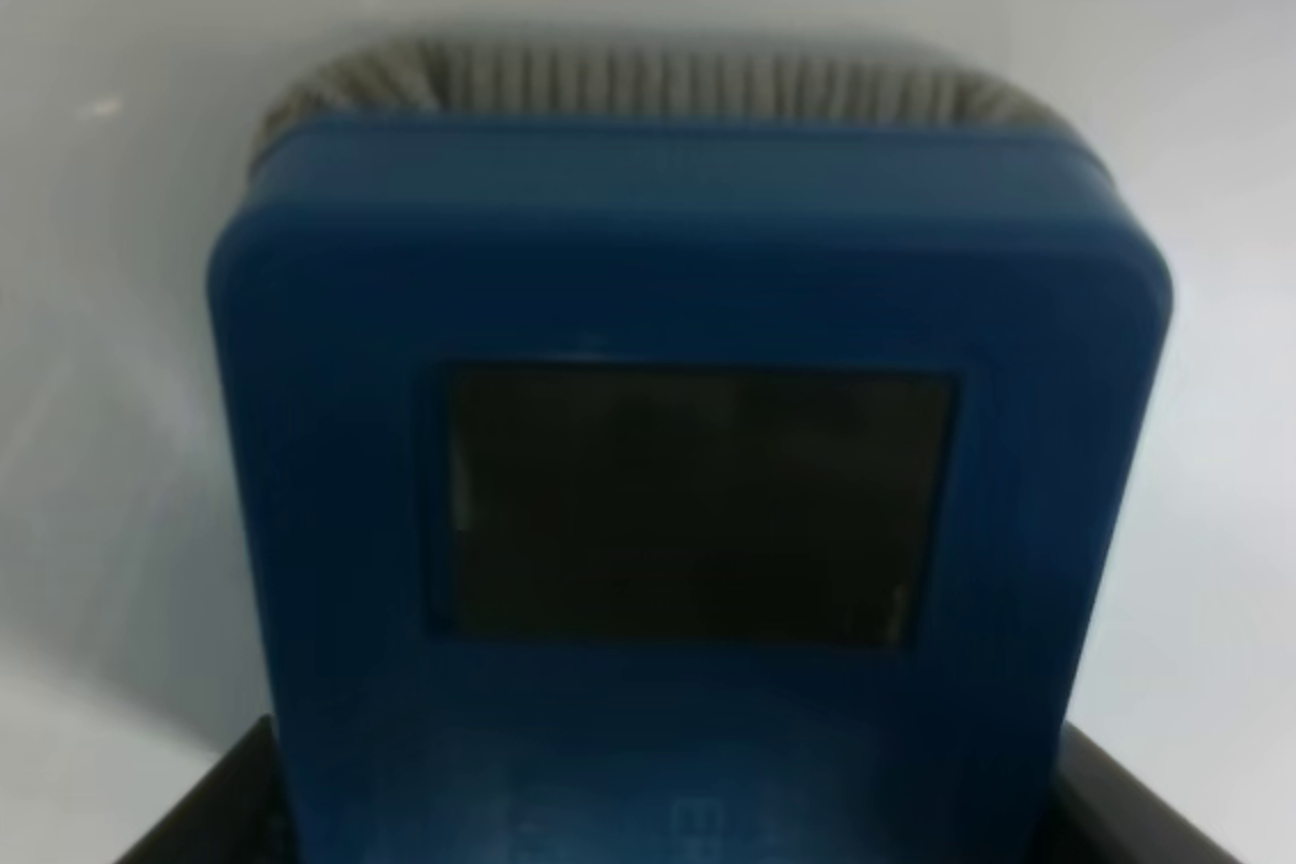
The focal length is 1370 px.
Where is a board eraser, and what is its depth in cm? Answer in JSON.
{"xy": [691, 629], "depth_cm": 9.0}
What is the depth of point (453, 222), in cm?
7.7
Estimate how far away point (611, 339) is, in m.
0.080
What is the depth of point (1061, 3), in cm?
9.3
